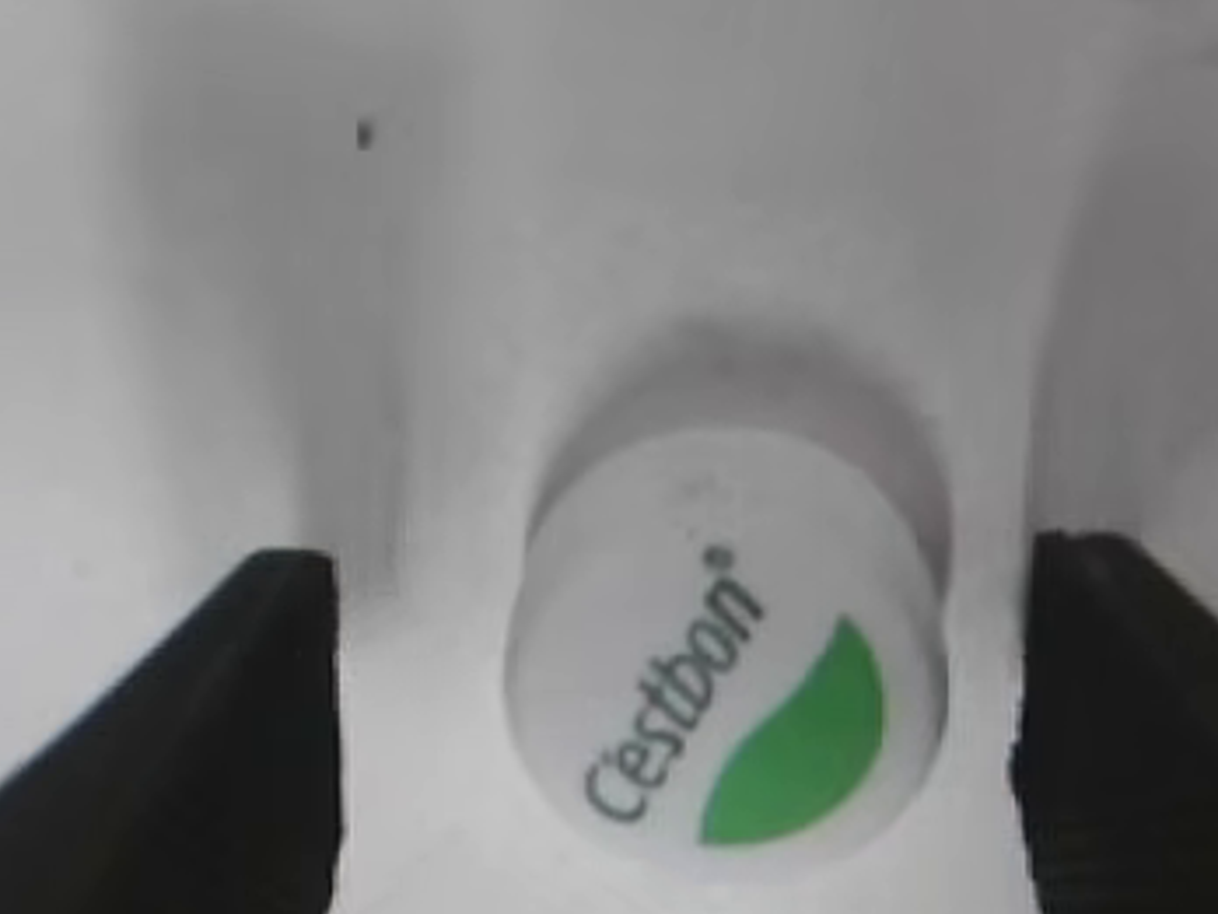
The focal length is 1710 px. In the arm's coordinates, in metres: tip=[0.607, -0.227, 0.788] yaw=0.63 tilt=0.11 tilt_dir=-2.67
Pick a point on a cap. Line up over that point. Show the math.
Cap: at (726, 677)
Going straight down, the gripper lands at: (684, 671)
Offset right in the picture ~ 0.003 m
Offset up in the picture ~ 0.006 m
Picture right, in the arm's axes = (cos(yaw), sin(yaw)) = (cos(0.63), sin(0.63)) = (0.808, 0.589)
Picture up, in the arm's axes = (-sin(yaw), cos(yaw)) = (-0.589, 0.808)
Move = offset right * picture right + offset up * picture up = 0.003 * (0.808, 0.589) + 0.006 * (-0.589, 0.808) = (-0.001, 0.007) m
Goal = tip + move = (0.607, -0.227) + (-0.001, 0.007) = (0.606, -0.220) m
Length of the move = sqrt((-0.001)**2 + 0.007**2) = 0.007 m
Lined up already (within 0.02 m)? 0.007 < 0.02, so yes
